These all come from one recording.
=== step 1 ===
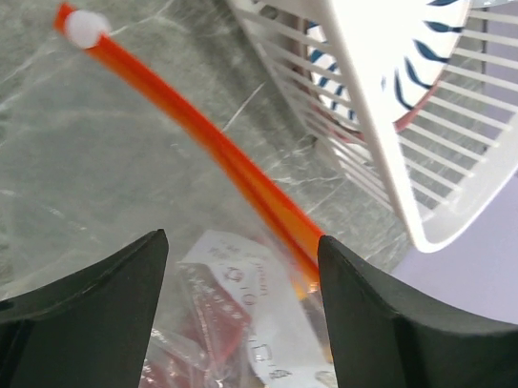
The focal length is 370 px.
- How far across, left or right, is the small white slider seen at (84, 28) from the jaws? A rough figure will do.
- Left 10 cm.
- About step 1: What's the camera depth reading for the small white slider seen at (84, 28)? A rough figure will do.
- 23 cm.
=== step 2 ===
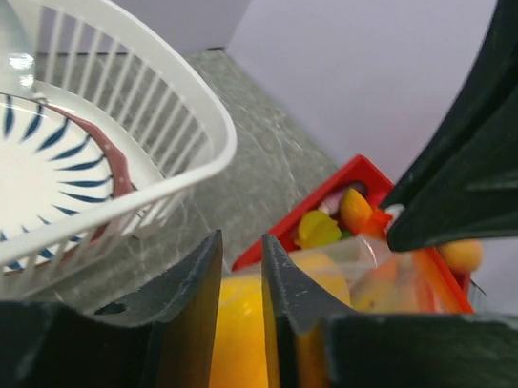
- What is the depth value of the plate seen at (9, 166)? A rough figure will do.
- 34 cm.
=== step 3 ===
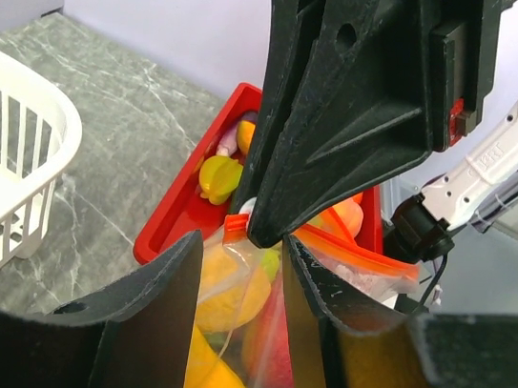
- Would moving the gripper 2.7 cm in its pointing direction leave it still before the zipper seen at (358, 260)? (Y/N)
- Y.
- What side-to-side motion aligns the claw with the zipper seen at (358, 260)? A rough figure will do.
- Right 8 cm.
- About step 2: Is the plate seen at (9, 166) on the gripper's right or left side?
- Left.
